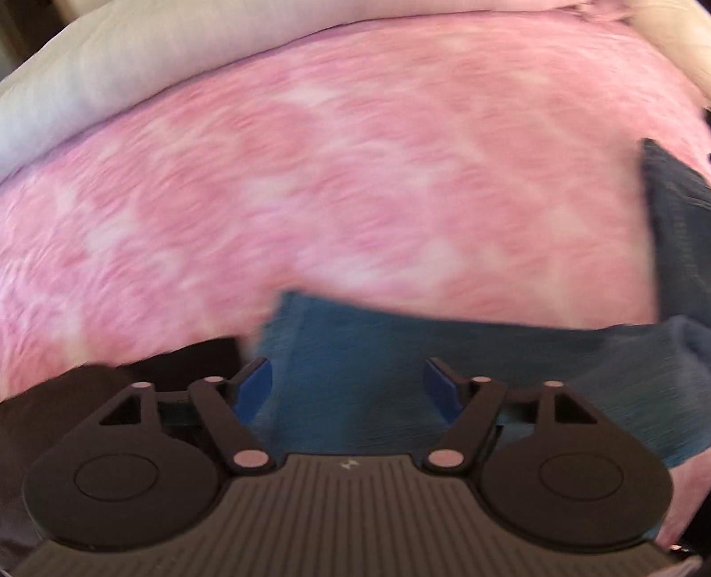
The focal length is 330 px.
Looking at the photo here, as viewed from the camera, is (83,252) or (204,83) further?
(204,83)

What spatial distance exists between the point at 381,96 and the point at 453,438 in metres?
0.354

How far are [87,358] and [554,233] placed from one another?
44.9 cm

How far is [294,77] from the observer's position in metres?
0.335

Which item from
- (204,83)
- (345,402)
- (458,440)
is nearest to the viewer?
(458,440)

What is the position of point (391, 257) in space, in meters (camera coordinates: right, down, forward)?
(0.028, -0.025, 0.258)

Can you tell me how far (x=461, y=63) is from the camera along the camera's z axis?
35.3cm

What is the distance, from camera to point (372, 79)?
0.335m

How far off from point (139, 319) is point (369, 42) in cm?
43.4

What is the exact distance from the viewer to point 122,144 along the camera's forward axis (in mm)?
308

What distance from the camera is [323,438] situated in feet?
0.664

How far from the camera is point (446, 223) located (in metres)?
0.268

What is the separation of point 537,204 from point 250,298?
0.884ft

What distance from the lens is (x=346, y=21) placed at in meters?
0.351

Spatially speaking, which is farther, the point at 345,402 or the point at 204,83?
the point at 204,83

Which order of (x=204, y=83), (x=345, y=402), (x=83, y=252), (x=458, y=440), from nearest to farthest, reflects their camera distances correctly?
(x=458, y=440)
(x=345, y=402)
(x=83, y=252)
(x=204, y=83)

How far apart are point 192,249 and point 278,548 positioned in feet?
0.873

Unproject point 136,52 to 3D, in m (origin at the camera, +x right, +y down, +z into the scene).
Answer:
(-0.264, -0.287, 0.257)

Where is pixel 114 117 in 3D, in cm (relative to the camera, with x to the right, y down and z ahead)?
(-33.1, -23.8, 32.1)

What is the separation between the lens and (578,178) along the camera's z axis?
11.29 inches

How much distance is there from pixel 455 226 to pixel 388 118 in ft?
0.456

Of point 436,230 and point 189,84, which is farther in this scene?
point 189,84

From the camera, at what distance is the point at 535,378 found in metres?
0.209
